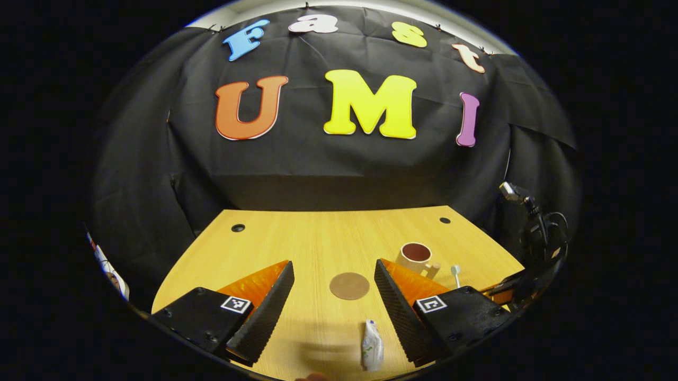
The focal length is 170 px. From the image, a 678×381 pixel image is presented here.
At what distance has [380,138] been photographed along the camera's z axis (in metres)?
0.555

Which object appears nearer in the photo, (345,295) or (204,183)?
(345,295)

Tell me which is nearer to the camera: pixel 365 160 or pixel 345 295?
pixel 345 295

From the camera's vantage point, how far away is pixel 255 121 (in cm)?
49.6

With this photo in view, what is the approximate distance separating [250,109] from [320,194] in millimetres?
453

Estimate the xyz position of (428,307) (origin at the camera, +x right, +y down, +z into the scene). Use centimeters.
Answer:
(4.8, 6.7, 6.0)

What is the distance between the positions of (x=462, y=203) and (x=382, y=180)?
47.5 centimetres

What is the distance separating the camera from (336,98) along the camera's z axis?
1.608ft

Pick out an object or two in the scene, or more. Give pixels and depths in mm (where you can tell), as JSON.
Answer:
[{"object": "toothpaste tube", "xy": [372, 344]}, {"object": "coaster", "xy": [349, 286], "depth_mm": 324}, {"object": "cup", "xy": [416, 256]}]

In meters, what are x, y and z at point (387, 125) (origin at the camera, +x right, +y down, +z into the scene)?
(0.176, -0.275, 0.536)

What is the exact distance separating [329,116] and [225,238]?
57.2 centimetres

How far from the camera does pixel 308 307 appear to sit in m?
0.261

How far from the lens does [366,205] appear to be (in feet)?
2.172

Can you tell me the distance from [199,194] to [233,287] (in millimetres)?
690

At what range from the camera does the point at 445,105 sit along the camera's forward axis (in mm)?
498

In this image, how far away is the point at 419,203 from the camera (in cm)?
68.8

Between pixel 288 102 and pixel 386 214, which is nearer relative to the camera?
pixel 288 102

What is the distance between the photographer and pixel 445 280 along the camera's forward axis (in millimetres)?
305
